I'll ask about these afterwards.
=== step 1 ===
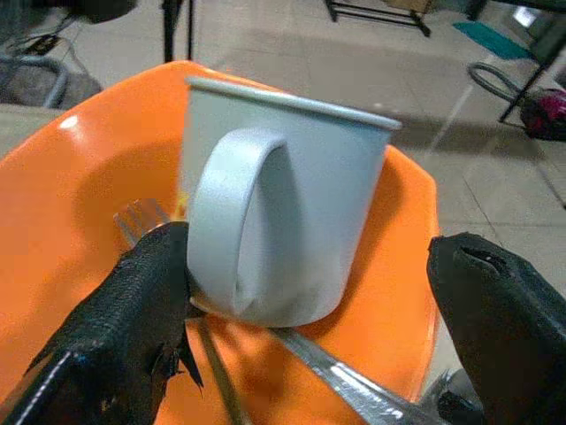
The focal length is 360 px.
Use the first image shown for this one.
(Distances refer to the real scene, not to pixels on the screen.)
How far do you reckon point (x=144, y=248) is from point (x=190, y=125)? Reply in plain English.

~6.5 centimetres

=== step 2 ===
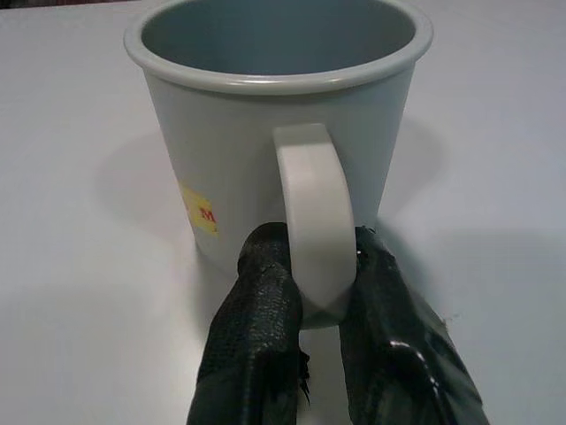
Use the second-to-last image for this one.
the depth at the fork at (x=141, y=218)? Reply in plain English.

Around 18.7 centimetres.

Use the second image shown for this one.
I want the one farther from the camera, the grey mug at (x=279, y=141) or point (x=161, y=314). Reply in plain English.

That would be point (x=161, y=314).

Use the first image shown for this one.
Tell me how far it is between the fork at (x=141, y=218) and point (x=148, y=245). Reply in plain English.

It's about 11.5 centimetres.

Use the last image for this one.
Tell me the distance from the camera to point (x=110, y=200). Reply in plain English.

Looks like 18.4 centimetres.

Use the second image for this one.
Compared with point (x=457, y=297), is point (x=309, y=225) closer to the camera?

Yes

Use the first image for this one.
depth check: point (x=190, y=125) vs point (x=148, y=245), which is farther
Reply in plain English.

I think point (x=190, y=125).

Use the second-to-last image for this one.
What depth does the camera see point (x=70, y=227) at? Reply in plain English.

Roughly 17.2 centimetres from the viewpoint.

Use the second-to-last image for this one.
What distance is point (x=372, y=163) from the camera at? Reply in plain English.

I'd say 12.6 centimetres.

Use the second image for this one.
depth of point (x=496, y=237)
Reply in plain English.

Approximately 16.6 centimetres.

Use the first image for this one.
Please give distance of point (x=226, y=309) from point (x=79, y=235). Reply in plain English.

It's about 11.8 centimetres.

